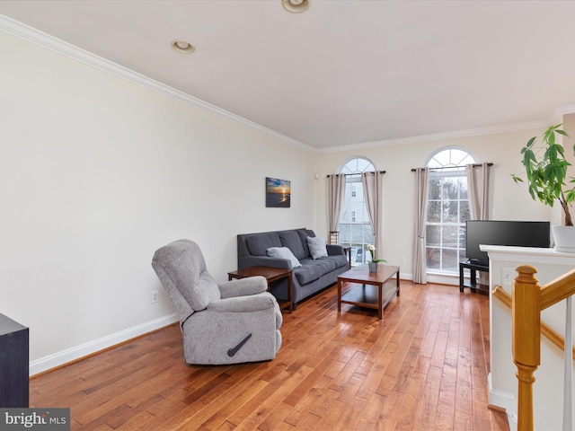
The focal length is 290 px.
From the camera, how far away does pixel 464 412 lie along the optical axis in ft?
6.30

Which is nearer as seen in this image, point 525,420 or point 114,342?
point 525,420

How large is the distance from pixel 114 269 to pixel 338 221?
14.5 feet

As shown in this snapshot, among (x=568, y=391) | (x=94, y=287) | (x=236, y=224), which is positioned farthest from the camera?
(x=236, y=224)

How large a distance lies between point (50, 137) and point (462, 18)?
338 centimetres

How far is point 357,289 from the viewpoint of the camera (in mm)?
4484

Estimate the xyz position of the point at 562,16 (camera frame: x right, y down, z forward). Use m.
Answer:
(2.01, -1.45, 2.11)

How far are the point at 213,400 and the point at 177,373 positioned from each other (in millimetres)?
513

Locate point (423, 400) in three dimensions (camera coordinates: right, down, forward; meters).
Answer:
(0.96, 1.31, 2.04)

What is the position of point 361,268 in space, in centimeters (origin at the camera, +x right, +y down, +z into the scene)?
(114, 81, 447)

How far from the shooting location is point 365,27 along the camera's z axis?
2.24m

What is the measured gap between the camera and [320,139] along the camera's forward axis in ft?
18.7

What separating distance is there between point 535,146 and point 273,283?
461 cm

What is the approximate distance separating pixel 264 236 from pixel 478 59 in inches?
133

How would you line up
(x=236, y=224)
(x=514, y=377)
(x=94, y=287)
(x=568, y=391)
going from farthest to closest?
(x=236, y=224), (x=94, y=287), (x=514, y=377), (x=568, y=391)

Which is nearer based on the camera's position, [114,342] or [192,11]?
[192,11]

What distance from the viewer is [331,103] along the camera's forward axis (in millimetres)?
3807

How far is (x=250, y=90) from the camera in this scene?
3381mm

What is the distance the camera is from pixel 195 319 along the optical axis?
2383mm

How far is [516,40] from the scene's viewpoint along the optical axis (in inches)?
94.9

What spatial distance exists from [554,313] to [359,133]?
4.00 m

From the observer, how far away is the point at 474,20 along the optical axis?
216 centimetres

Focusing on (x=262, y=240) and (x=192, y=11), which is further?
(x=262, y=240)
